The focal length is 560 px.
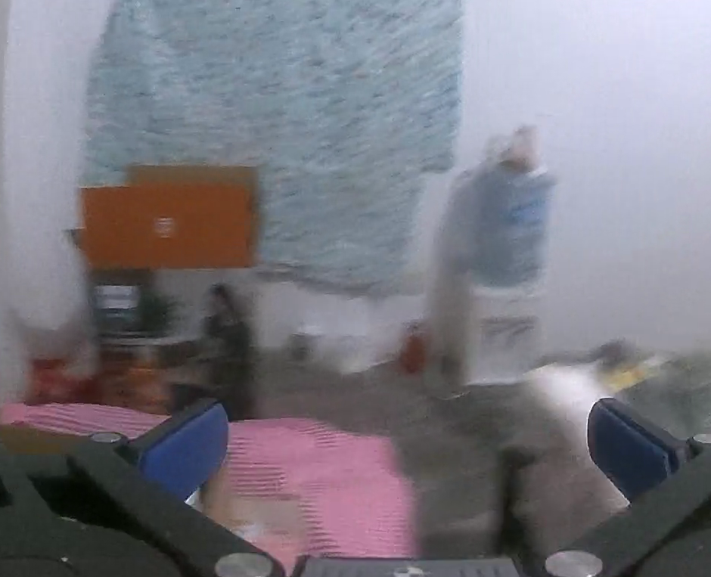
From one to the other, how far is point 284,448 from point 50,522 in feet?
2.29

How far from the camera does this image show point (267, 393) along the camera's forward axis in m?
1.84

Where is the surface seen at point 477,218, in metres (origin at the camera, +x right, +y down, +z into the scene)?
(0.417, -0.239, 1.928)

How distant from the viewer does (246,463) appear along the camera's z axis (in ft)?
2.29

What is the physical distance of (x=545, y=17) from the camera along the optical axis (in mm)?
1802

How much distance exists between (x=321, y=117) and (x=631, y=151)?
45.19 inches

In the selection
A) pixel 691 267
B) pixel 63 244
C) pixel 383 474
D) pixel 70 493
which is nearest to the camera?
pixel 70 493

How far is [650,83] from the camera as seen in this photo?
1.85 m

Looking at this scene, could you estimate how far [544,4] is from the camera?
178.9cm

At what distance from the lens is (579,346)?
214.6 centimetres

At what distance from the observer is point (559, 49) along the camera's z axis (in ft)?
6.01

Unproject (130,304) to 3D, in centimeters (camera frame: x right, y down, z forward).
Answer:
(-56.6, 4.1, 136.5)

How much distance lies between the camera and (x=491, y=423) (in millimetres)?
1717

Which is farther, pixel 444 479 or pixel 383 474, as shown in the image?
pixel 444 479

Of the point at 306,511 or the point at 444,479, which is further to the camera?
the point at 444,479

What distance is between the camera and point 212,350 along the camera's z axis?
1437mm

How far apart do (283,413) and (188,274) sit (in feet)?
1.92

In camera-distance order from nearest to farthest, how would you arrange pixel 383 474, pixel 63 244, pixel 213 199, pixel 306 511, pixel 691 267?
pixel 306 511 → pixel 383 474 → pixel 213 199 → pixel 63 244 → pixel 691 267

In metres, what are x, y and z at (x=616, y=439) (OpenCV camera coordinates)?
(0.055, 0.033, 0.110)

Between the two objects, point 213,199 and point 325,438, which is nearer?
point 325,438

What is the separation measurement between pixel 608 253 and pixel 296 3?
57.72 inches

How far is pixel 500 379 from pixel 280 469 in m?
1.41

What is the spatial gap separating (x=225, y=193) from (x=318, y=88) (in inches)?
29.78
